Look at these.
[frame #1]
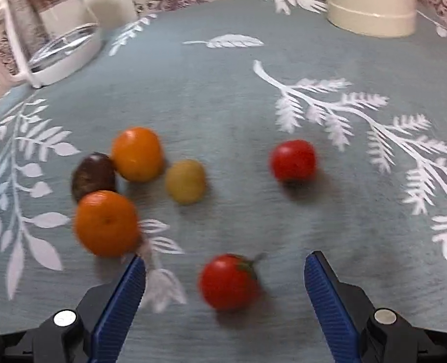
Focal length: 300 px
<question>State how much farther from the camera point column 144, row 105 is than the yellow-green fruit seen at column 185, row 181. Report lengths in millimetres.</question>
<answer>Around 100 millimetres deeper.</answer>
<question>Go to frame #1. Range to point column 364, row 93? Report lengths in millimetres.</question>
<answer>Somewhere near 225 millimetres.</answer>
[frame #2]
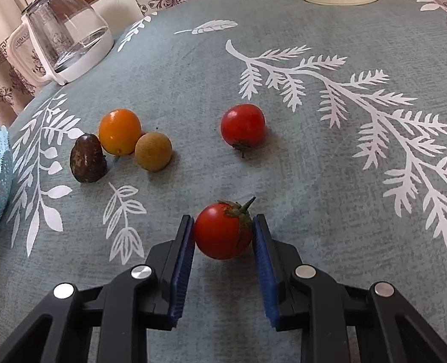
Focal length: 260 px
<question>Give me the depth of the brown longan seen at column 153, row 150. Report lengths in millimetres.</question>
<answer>174 millimetres.</answer>
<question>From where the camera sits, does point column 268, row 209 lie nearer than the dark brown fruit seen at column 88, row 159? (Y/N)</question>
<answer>Y.</answer>
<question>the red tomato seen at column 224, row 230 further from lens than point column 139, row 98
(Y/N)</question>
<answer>N.</answer>
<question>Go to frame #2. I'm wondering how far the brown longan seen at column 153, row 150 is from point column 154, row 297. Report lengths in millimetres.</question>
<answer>About 120 millimetres apart.</answer>
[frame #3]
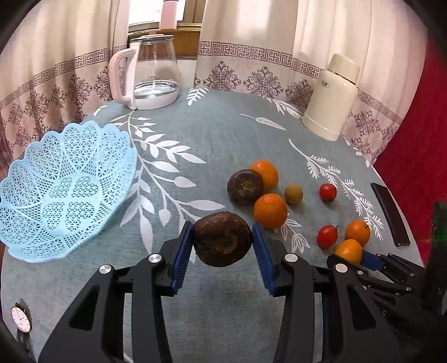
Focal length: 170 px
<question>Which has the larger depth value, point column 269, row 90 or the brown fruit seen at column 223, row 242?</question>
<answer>Point column 269, row 90.</answer>
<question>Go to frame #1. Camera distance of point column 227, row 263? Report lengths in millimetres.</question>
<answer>133 millimetres from the camera.</answer>
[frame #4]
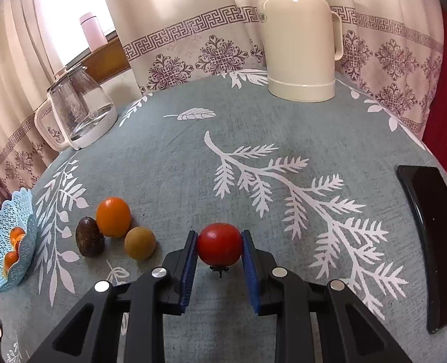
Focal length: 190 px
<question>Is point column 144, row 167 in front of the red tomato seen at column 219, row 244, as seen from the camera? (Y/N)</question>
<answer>N.</answer>
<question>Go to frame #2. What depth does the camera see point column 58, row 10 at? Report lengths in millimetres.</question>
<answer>Around 333 millimetres.</answer>
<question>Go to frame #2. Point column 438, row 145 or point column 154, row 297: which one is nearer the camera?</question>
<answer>point column 154, row 297</answer>
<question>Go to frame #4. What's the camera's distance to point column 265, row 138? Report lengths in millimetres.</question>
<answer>Maybe 213 millimetres.</answer>
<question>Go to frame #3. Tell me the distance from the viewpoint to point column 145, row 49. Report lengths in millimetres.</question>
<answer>272 millimetres or so.</answer>
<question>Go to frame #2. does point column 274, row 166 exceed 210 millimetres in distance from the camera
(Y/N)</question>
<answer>N.</answer>
